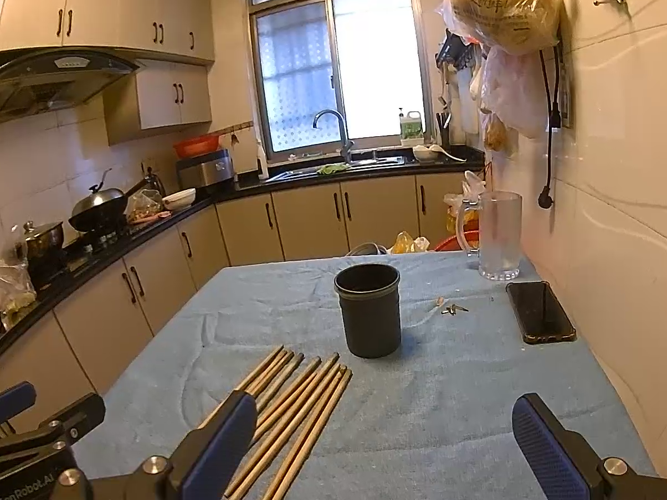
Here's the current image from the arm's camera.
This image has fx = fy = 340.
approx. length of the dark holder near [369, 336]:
4.9 inches.
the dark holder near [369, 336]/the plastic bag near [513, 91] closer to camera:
The dark holder.
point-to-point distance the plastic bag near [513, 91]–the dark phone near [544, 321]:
23.1 inches.
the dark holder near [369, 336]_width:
2.8 inches.
